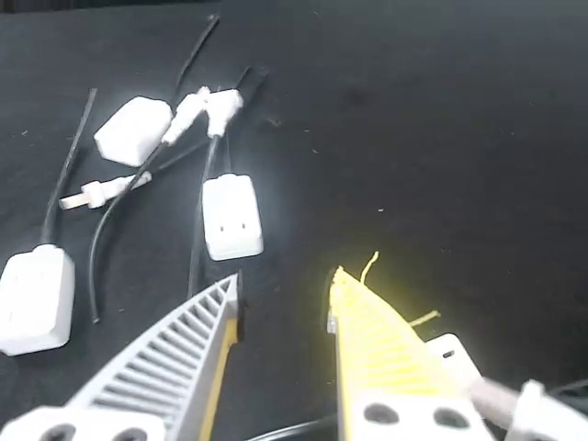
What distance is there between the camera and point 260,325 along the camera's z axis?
0.22m

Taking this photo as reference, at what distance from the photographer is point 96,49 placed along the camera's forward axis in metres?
0.38

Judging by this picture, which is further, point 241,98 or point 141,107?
point 241,98

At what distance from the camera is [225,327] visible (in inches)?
3.98

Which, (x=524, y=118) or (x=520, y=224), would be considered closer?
(x=520, y=224)

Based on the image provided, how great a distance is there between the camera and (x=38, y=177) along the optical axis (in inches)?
11.21

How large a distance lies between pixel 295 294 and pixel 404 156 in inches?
5.45

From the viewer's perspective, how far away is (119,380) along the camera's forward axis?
76 millimetres

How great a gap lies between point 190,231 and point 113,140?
7.9 cm

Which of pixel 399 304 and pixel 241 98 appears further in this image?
pixel 241 98

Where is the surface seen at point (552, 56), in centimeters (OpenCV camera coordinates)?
(24.0, -14.0, 37.2)

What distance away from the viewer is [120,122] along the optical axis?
10.70 inches

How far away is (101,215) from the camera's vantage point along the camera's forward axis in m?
0.26

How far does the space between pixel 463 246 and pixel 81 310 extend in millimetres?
223

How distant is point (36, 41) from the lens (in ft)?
1.29

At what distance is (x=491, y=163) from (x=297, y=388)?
8.30 inches

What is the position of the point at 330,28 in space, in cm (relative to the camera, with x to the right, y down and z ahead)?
(4.5, -17.8, 40.2)
